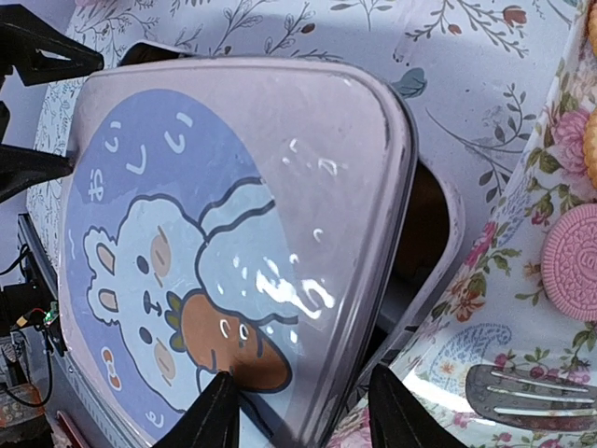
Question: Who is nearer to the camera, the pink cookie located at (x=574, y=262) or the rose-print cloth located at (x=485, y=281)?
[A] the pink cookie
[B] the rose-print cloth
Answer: [A]

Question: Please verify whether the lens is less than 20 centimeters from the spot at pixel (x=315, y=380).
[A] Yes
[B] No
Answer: [A]

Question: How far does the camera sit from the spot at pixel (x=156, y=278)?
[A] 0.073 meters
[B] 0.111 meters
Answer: [B]

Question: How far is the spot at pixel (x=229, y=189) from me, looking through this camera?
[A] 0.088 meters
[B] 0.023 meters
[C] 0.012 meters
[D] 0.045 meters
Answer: [A]

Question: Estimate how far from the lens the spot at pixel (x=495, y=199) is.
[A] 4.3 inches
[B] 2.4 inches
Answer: [A]

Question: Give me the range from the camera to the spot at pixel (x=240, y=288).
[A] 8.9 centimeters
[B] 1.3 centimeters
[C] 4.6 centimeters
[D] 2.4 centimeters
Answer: [A]

